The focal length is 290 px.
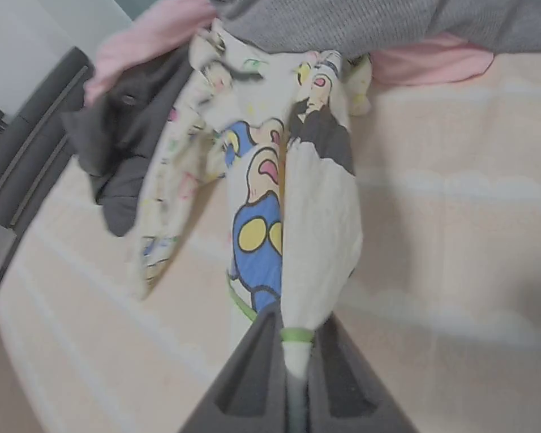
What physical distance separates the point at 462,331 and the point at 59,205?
1.889 ft

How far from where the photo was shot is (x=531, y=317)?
0.104 metres

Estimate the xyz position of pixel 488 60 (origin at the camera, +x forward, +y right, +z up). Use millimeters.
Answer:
(157, 158, 104)

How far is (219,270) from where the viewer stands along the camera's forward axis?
0.212 meters

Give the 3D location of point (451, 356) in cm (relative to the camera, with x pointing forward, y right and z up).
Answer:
(11.9, 8.1, -6.8)

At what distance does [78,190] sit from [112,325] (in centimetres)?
29.5

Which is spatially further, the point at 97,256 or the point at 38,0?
the point at 38,0

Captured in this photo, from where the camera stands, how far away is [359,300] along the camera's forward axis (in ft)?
0.505

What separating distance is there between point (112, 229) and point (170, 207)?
11.3 centimetres

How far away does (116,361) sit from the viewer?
0.222 meters

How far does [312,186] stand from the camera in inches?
3.86

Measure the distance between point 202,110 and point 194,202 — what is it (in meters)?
0.082

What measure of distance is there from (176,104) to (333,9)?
0.168m

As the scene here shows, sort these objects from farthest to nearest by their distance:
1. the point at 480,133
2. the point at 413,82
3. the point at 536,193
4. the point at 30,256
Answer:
the point at 30,256, the point at 413,82, the point at 480,133, the point at 536,193

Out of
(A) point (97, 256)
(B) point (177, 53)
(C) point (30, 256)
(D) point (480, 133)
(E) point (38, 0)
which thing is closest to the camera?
(D) point (480, 133)

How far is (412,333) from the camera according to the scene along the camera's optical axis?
0.133m

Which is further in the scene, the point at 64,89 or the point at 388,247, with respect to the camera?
the point at 64,89

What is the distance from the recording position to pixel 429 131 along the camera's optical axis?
17.1cm

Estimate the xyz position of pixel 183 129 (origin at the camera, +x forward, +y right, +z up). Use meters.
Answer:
(0.238, -0.076, 0.072)

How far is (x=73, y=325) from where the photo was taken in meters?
0.275

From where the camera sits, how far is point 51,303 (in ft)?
1.052

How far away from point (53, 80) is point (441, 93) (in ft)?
6.895

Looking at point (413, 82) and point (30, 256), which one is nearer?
point (413, 82)
